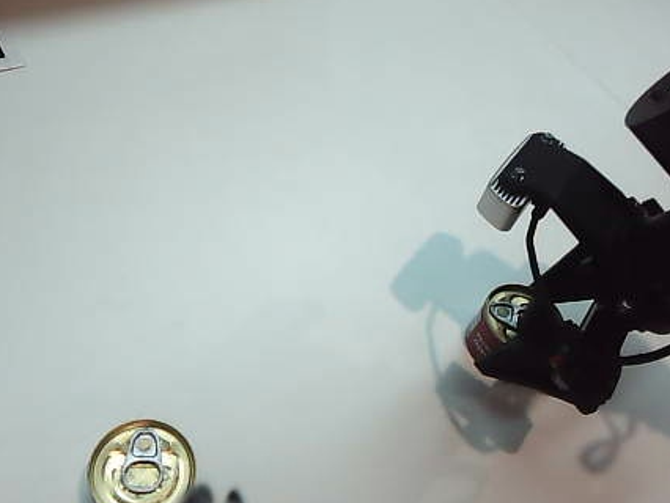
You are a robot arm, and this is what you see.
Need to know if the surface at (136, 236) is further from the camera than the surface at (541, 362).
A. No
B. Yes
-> B
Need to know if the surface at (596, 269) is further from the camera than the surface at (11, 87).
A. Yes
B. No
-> B
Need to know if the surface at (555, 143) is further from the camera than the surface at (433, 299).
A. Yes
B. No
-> B
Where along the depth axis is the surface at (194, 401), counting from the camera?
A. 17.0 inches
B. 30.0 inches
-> A
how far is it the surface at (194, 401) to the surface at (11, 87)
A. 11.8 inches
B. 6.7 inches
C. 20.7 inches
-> A
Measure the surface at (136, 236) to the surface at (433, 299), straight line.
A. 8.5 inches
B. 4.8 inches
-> A
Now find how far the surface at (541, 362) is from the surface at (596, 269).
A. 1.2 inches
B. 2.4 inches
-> B
